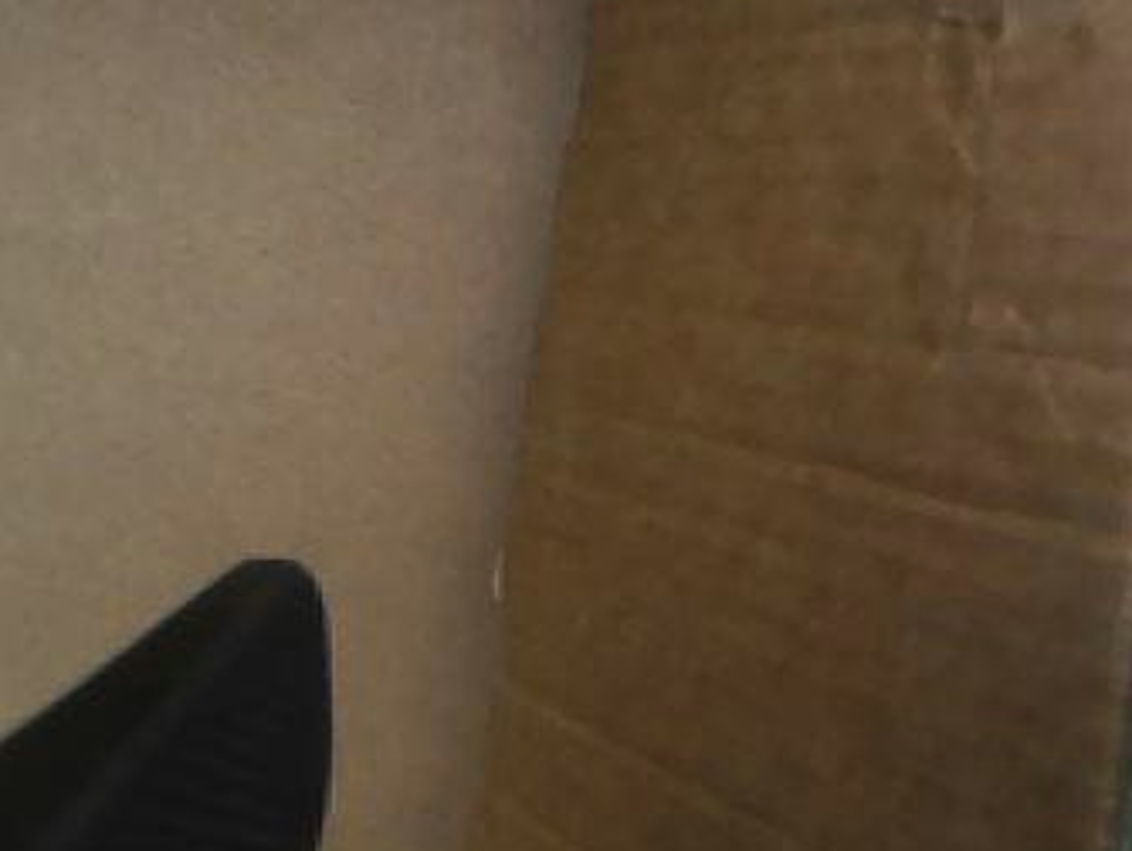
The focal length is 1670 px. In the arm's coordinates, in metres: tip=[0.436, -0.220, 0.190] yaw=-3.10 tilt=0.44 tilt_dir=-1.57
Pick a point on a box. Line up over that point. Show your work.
Box: pixel (127, 72)
Where the gripper would land: (737, 536)
Offset right in the picture ≈ -0.088 m
Offset up in the picture ≈ 0.064 m
Picture right, in the arm's axes = (cos(yaw), sin(yaw)) = (cos(-3.10), sin(-3.10)) = (-0.999, -0.042)
Picture up, in the arm's axes = (-sin(yaw), cos(yaw)) = (0.042, -0.999)
Move = offset right × picture right + offset up × picture up = -0.088 × (-0.999, -0.042) + 0.064 × (0.042, -0.999) = (0.091, -0.060) m
New position = tip + move = (0.436, -0.220) + (0.091, -0.060) = (0.527, -0.280) m
Distance to move = √(0.091² + (-0.060)²) = 0.109 m
Already lined up (within 0.02 m)? 0.109 ≥ 0.02, so no
